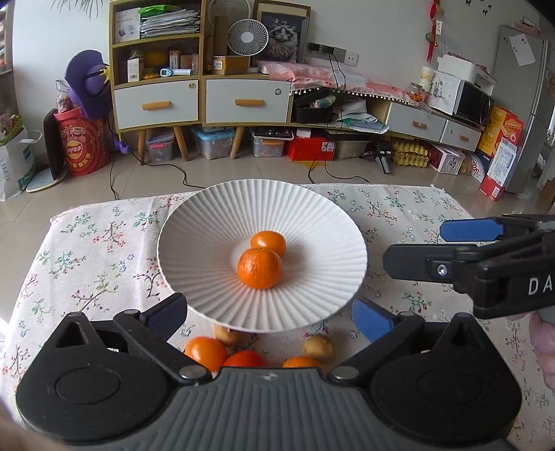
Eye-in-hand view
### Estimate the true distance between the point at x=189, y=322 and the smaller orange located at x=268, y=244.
10.9 cm

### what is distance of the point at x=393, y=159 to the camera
133.6 cm

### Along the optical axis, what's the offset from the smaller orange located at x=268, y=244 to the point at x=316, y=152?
94.1 cm

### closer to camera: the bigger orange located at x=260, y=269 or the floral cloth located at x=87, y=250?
the bigger orange

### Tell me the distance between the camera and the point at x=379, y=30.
100.8 cm

